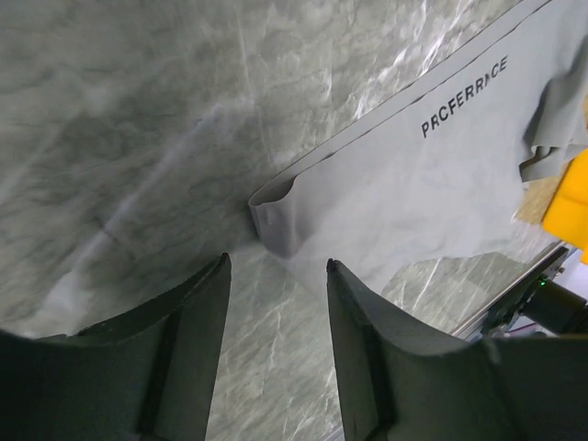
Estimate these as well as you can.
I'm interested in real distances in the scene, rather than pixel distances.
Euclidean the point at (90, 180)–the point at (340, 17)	4.0 in
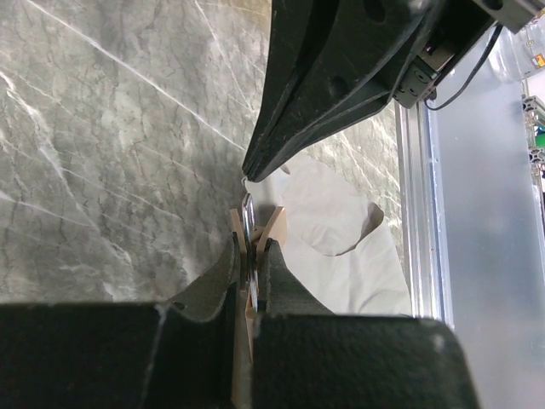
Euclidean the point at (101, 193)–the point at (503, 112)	29.1 in
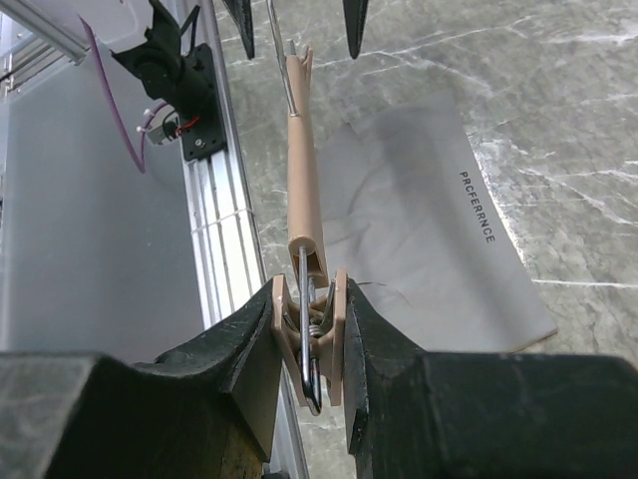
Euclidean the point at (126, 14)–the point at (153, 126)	8.6 in
